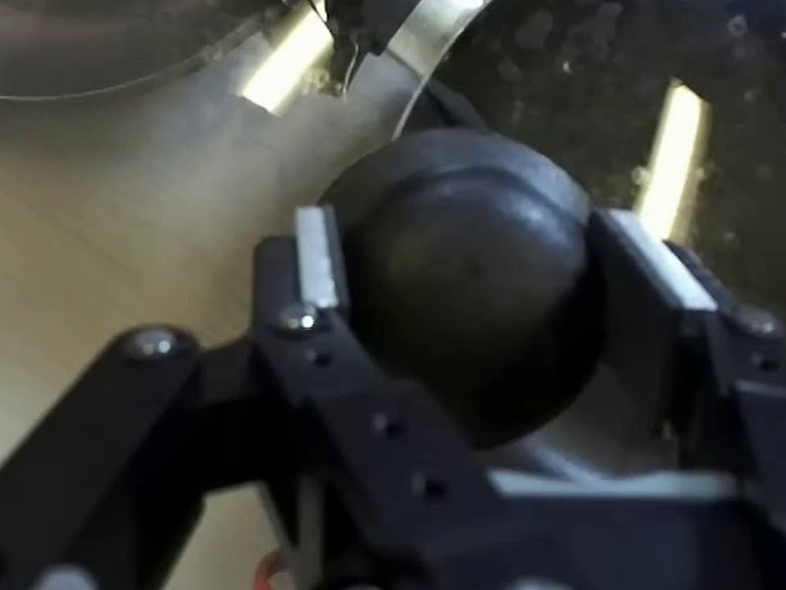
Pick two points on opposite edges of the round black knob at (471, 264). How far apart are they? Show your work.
Actual span ~ 5.6 cm
Edge pixels: (439, 128), (513, 439)
Apparent span = sqrt((513 - 439)**2 + (439 - 128)**2) = 320 px
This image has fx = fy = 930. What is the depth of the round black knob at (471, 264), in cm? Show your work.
Depth = focal length * actual span / apparent span = 930 * 5.6 / 320 = 16.3 cm
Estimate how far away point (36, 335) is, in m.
0.44
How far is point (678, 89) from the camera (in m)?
0.23
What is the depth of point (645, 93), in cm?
23.3
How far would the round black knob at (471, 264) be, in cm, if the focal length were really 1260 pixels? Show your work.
Depth = focal length * actual span / apparent span = 1260 * 5.6 / 320 = 22.1 cm
